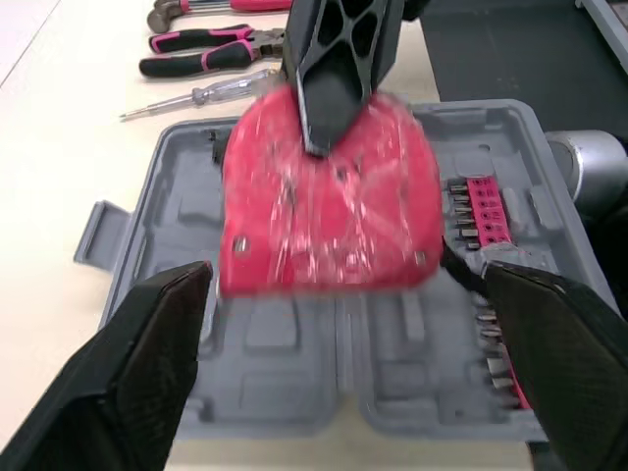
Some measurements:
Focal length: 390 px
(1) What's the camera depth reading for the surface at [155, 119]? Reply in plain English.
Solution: Around 30.7 centimetres.
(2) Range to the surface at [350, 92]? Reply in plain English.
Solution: The surface at [350, 92] sits about 9.4 centimetres away.
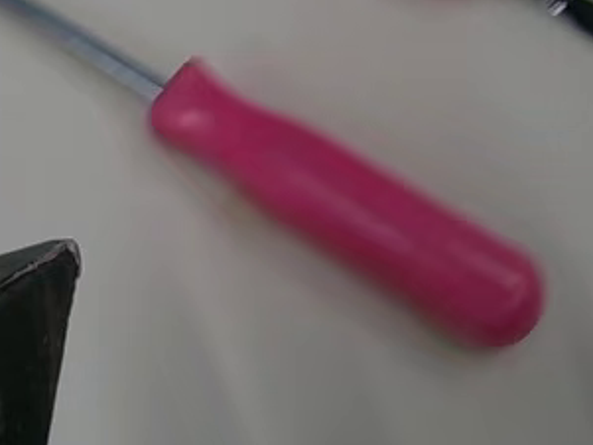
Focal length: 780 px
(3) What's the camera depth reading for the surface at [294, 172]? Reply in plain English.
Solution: Around 15.0 centimetres.
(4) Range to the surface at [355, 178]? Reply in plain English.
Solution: The surface at [355, 178] sits about 15.0 centimetres away.
